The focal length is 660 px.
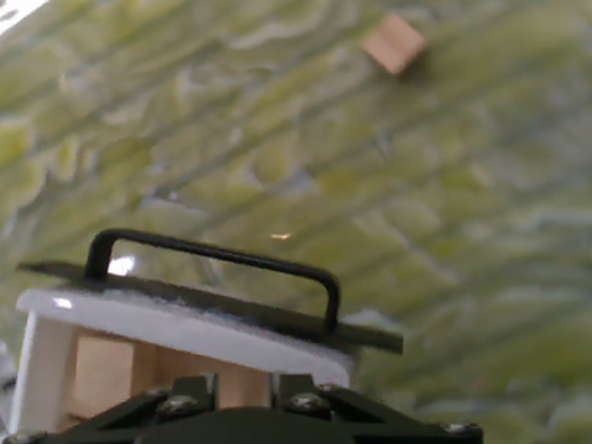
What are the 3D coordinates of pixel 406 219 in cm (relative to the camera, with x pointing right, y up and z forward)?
(7.8, 0.2, 47.2)

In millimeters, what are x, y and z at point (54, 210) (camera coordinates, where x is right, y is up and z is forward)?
(-196, 9, 528)

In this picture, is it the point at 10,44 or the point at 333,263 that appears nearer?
the point at 333,263

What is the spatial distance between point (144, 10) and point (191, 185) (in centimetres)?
14.2

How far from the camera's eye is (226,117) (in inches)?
19.54

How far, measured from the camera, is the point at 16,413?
1.073ft

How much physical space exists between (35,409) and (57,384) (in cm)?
1.5

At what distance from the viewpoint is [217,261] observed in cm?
50.3

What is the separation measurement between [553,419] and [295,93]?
285 mm

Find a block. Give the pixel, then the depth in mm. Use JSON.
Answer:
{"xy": [101, 375], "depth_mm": 319}

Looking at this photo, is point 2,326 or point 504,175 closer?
point 504,175

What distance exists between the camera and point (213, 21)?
496 millimetres

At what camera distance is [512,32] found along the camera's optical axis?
0.45 m

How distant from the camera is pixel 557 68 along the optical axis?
450mm

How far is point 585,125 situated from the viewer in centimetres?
44.7

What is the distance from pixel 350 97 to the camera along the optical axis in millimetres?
477

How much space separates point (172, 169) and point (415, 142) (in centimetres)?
18.4

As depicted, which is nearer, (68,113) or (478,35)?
(478,35)
